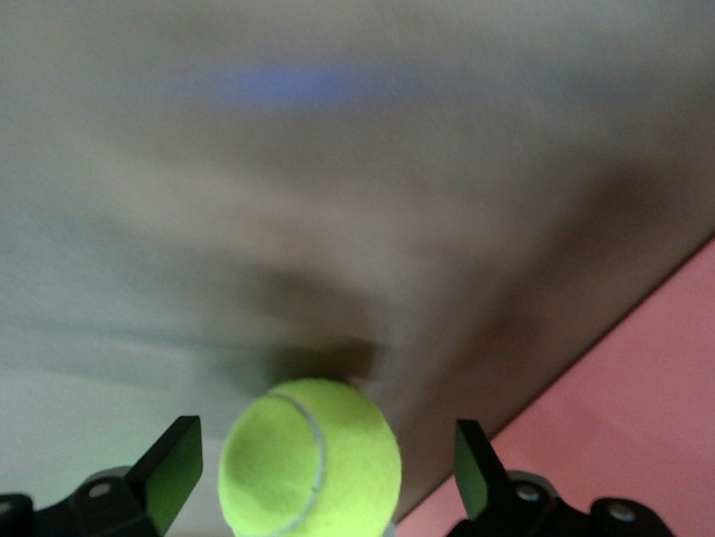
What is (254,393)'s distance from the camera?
15.6 cm

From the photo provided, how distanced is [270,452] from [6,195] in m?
0.090

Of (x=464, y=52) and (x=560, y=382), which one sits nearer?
(x=464, y=52)

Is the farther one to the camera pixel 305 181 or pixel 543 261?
pixel 543 261

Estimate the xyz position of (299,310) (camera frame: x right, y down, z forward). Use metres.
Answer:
(-0.018, 0.012, 0.129)

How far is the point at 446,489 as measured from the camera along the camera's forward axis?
0.707 ft

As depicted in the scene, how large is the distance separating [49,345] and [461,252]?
0.123 metres

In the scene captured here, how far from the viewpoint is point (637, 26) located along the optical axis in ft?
0.274

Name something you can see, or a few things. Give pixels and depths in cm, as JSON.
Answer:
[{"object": "tennis ball", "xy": [310, 457], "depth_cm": 12.0}]

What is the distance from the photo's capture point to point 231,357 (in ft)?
0.462

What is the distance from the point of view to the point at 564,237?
0.120m

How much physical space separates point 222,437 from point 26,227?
11.2cm

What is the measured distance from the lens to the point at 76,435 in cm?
16.3

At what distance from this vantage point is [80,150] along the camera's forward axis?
8.7 cm

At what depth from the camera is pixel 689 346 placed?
0.372 feet

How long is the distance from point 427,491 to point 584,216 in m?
0.186

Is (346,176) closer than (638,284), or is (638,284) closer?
(346,176)

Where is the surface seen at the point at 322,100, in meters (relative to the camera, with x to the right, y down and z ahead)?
(-0.008, -0.034, 0.086)
